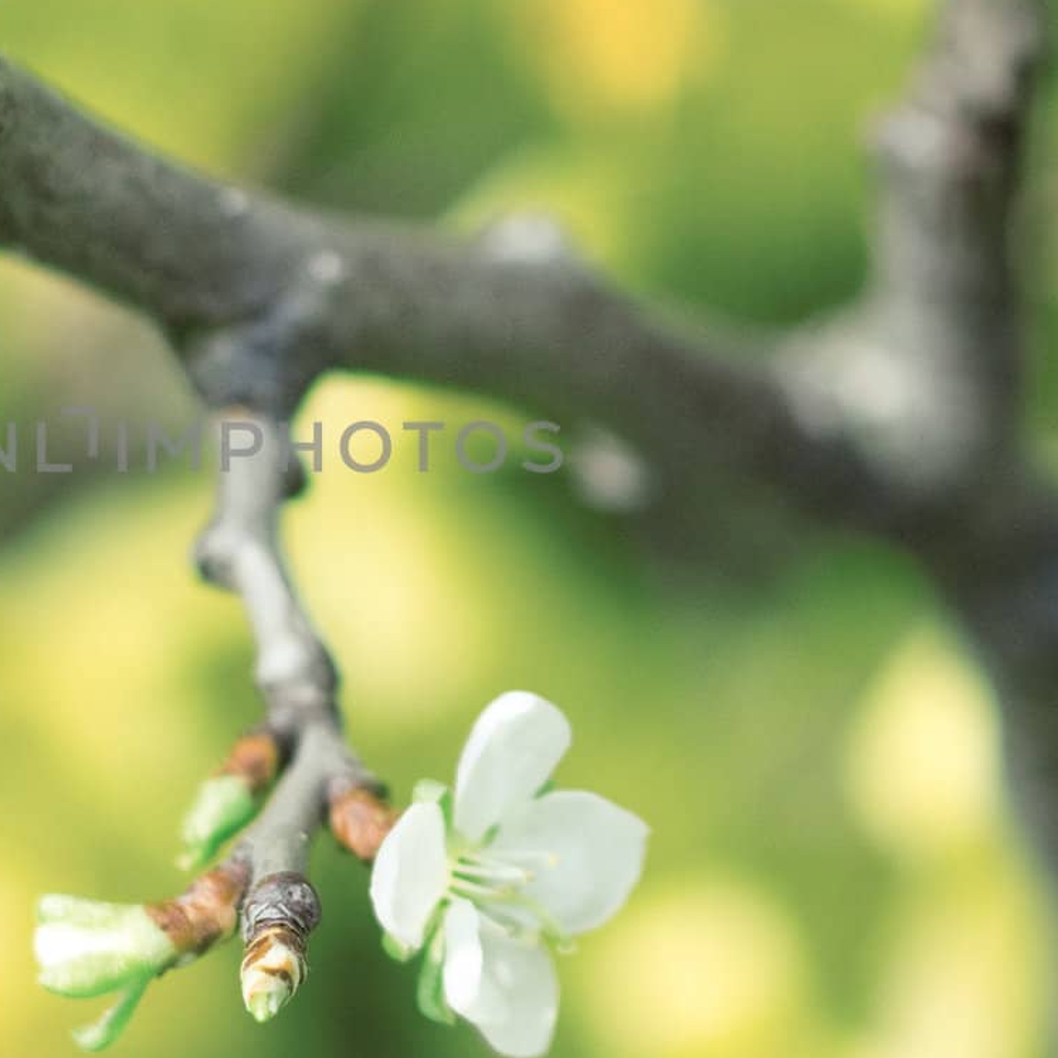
1. So how far away from us is the white petal at [575, 855] in this picture (mm)?
Roughly 207 millimetres
2. Planning a pinch grasp on the white blossom at [504, 874]: how wide is it (mm)?
Roughly 21 millimetres
3. how far the white petal at [575, 855] from the thick branch at [343, 287]
In mm, please.
Roughly 47 millimetres
